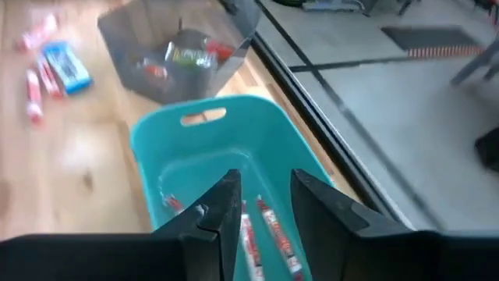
- the slim red-and-white stick candy seen at (33, 109) z-depth: 27.1 cm.
- lateral move to align with the slim red-and-white stick candy seen at (33, 109): 24.3 cm left.
